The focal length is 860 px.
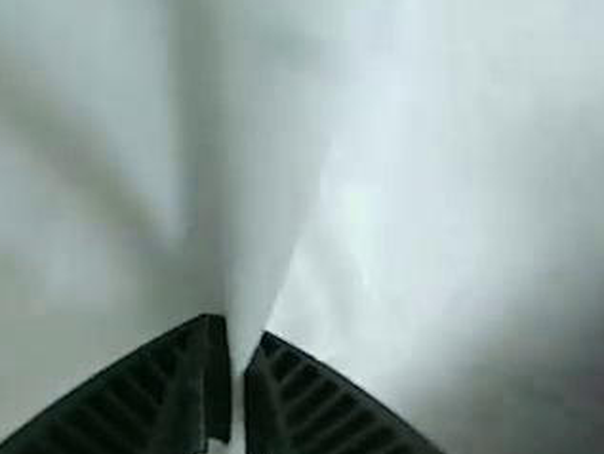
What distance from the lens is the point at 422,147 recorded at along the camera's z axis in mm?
176

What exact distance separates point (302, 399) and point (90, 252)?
2.93 inches

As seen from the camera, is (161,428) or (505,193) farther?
(505,193)

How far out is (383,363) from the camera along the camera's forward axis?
194 mm

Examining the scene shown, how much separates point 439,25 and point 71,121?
0.241 feet

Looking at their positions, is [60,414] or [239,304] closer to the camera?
[60,414]

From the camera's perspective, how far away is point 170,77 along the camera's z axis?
0.16 metres

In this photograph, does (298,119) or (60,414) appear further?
(298,119)

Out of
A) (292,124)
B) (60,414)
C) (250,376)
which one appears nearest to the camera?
(60,414)

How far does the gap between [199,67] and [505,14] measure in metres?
0.06

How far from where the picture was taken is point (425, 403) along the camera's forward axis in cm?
19.8

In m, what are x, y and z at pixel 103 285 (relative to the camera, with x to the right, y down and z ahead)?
(-0.041, 0.012, 0.177)

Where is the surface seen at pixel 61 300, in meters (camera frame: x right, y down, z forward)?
(-0.050, 0.015, 0.179)

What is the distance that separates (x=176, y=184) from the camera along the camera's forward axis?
168mm

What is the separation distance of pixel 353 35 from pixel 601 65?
0.160 ft

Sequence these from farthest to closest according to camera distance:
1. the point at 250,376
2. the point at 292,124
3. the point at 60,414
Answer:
1. the point at 292,124
2. the point at 250,376
3. the point at 60,414

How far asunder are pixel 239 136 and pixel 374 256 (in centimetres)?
4.1

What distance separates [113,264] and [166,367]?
5.6 cm

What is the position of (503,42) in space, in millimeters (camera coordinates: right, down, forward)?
(39, -36, 168)

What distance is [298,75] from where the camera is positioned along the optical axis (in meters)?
0.16

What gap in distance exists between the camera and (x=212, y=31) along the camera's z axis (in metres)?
0.16

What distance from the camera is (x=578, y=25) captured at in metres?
0.17

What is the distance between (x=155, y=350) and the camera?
0.412 feet
